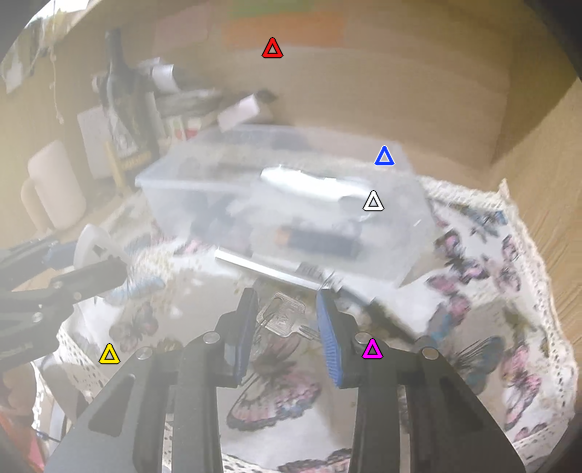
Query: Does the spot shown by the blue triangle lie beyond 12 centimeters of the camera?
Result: Yes
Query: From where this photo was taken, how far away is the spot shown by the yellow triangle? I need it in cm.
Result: 12.7 centimeters
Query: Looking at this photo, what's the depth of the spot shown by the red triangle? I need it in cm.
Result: 27.2 centimeters
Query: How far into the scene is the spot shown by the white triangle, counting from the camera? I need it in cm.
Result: 21.2 centimeters
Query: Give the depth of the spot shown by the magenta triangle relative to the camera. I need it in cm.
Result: 6.9 centimeters
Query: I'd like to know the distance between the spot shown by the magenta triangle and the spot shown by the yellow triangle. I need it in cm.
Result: 19.4 centimeters
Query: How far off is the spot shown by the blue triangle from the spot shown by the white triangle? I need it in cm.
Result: 9.1 centimeters
